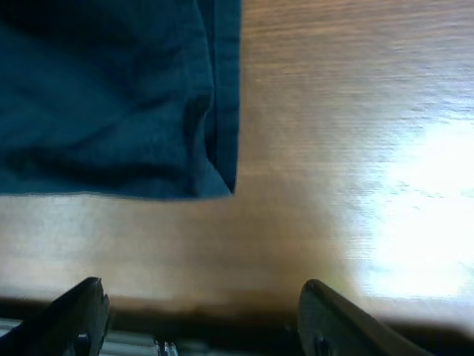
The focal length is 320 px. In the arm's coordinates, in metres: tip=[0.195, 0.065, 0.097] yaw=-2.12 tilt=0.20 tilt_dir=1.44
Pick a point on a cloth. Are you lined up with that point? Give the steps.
Cloth: pixel (57, 99)
Where the gripper would land: (236, 151)
Error right in the image ~ -0.102 m
Error up in the image ~ 0.027 m
Image right, in the arm's axes = (cos(yaw), sin(yaw)) = (cos(-2.12), sin(-2.12)) = (-0.522, -0.853)
Image up, in the arm's axes = (-sin(yaw), cos(yaw)) = (0.853, -0.522)
Move = error right * image right + error up * image up = -0.102 * (-0.522, -0.853) + 0.027 * (0.853, -0.522) = (0.076, 0.073) m
Goal = tip + move = (0.195, 0.065) + (0.076, 0.073) = (0.271, 0.138) m
Distance to move = sqrt(0.076**2 + 0.073**2) = 0.105 m
Lined up (within 0.02 m)? 0.105 >= 0.02, so no
